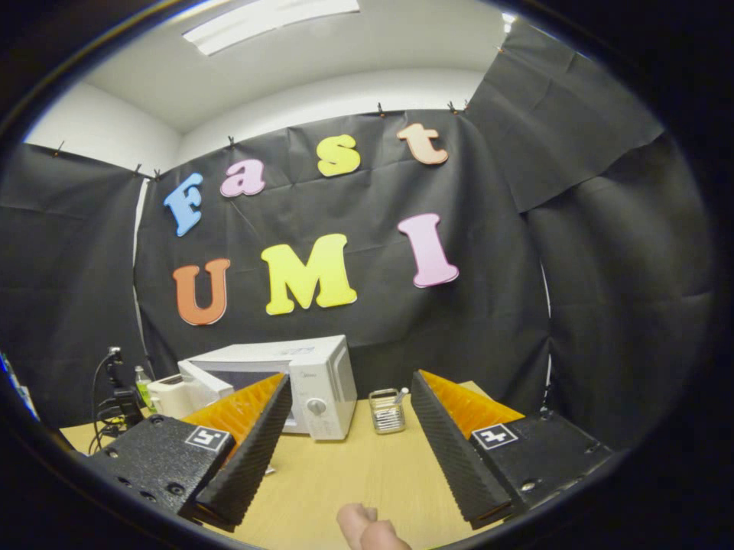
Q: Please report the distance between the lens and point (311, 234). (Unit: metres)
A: 0.94m
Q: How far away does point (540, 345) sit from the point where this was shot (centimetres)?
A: 75cm
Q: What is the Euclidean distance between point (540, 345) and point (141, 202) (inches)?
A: 80in
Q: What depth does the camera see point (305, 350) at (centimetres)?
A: 56cm
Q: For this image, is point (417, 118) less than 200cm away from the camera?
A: yes
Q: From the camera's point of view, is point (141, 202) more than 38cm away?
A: yes
